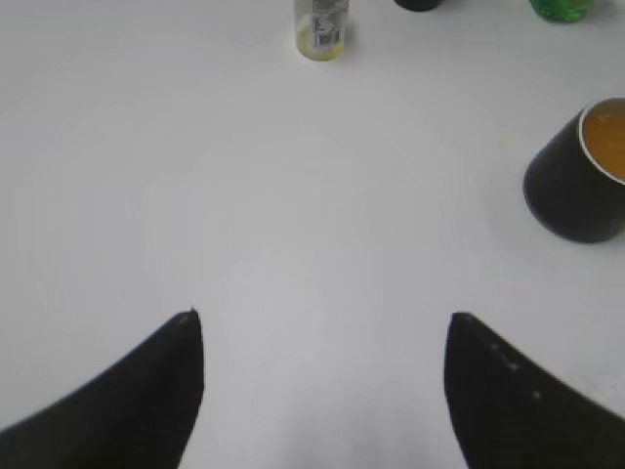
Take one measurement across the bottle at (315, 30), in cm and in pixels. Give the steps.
Actual span ~ 4.9 cm
Edges: (295, 30), (345, 30)
Span in pixels = 345 - 295 = 50 px
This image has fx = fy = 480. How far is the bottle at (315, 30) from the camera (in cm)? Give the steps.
Depth = focal length * actual span / span in pixels = 480 * 4.9 / 50 = 47.0 cm
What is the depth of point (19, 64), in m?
0.509
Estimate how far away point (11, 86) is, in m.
0.498
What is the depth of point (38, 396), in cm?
37.1
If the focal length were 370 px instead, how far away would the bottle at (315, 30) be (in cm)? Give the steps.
Depth = focal length * actual span / span in pixels = 370 * 4.9 / 50 = 36.3 cm
